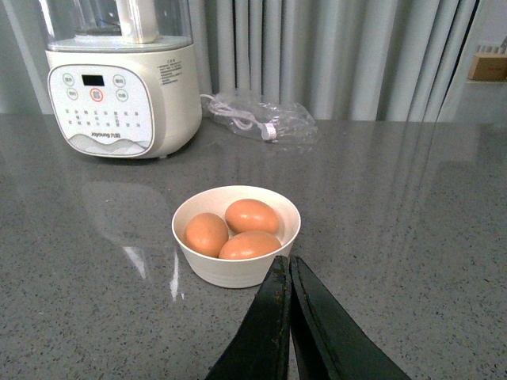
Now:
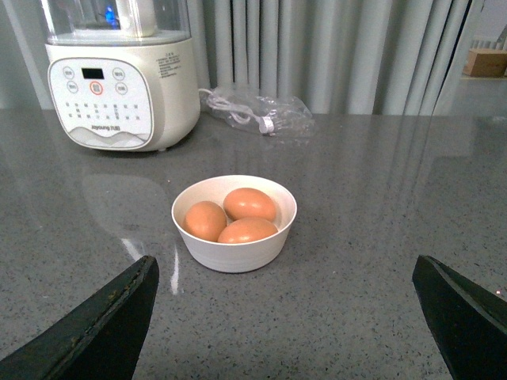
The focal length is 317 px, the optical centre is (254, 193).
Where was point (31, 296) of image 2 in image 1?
[26, 312]
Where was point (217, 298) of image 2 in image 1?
[218, 316]
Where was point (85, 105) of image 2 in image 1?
[86, 112]
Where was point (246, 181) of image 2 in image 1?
[248, 192]
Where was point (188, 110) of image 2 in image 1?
[189, 117]
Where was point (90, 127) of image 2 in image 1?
[90, 134]
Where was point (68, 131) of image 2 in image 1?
[68, 138]
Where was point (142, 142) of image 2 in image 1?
[143, 150]
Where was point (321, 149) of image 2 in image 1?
[324, 156]
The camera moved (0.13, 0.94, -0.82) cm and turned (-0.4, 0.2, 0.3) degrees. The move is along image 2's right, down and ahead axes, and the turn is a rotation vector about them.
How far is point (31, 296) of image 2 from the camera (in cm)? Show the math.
Same point in image 1: (26, 312)
Lens distortion: small
Without the rotation = (26, 312) rotated by (0.4, -0.2, -0.3) degrees = (26, 311)
Disparity in y = 311 - 296 = 15 px
Pixels from centre = 311 - 193 = 118 px
Depth = (focal length * move down - pixels from centre * move ahead) / disparity = (317 * 0.94 - 118 * (-0.82)) / 15 = (297.98 - (-96.76)) / 15 = 394.74 / 15 = 26.3 cm
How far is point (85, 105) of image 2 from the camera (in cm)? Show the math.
Same point in image 1: (86, 112)
Lens distortion: small
Without the rotation = (86, 112) rotated by (0.4, -0.2, -0.3) degrees = (84, 110)
Disparity in y = 110 - 105 = 5 px, too small to triangulate
Depth by eye ~ 45.0 cm
